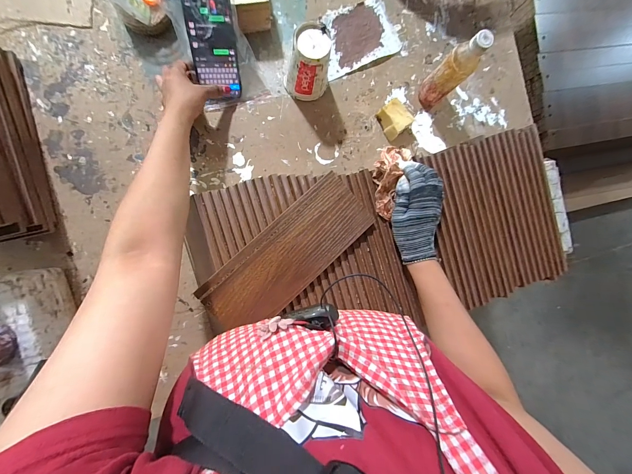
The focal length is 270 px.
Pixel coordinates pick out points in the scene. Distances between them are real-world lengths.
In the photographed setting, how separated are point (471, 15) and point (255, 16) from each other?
50.1cm

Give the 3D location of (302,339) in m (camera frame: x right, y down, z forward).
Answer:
(-0.012, 0.094, 0.245)

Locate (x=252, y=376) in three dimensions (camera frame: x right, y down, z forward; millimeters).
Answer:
(-52, 114, 219)

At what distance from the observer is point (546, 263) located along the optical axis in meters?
0.535

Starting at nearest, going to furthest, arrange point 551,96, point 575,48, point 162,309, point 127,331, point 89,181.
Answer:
1. point 127,331
2. point 162,309
3. point 89,181
4. point 551,96
5. point 575,48

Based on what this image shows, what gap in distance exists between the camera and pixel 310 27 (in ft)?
1.461

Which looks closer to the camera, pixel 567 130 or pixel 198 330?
pixel 198 330

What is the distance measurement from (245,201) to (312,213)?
0.113 metres

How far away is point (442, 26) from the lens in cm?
61.2

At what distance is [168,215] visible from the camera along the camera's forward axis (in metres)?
0.342

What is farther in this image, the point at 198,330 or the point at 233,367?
the point at 198,330

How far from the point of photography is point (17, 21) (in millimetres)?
478

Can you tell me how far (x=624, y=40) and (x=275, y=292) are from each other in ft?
6.917

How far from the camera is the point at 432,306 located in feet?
1.379

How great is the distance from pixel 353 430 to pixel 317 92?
0.566m

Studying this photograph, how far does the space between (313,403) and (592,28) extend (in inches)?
81.87

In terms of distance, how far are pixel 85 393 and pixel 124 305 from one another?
0.245ft

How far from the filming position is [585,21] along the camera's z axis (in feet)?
4.219

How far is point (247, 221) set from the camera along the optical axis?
442 millimetres

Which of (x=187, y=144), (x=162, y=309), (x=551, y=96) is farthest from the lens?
(x=551, y=96)

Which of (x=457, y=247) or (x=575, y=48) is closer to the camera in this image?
(x=457, y=247)

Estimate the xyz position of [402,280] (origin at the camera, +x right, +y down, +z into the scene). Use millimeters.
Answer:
(157, 79, 485)

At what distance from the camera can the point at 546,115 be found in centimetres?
122.0
